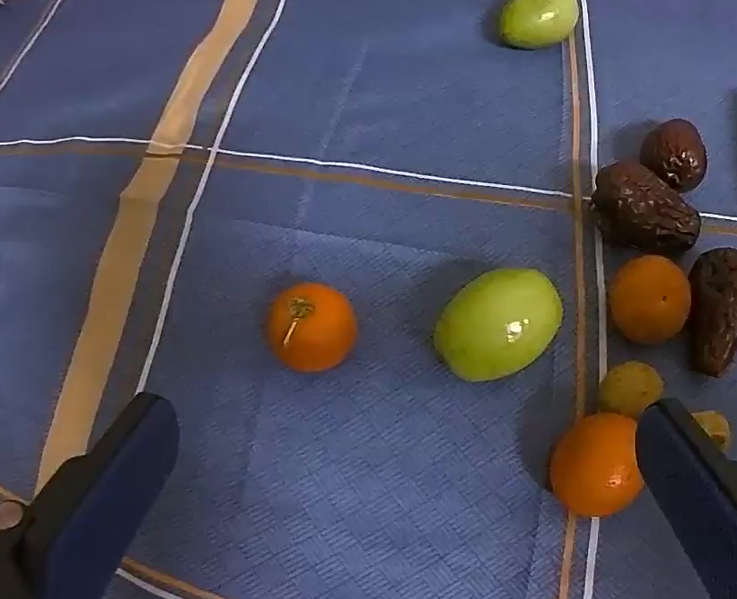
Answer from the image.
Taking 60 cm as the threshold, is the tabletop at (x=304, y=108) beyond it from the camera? nope
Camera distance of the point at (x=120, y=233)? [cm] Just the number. 27.2
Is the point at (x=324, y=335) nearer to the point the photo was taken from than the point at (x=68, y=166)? yep
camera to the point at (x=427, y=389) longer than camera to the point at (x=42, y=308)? nope
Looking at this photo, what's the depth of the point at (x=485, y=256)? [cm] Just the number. 24.2
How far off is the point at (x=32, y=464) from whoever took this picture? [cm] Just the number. 22.5
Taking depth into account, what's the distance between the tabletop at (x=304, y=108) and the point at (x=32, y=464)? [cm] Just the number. 23.7
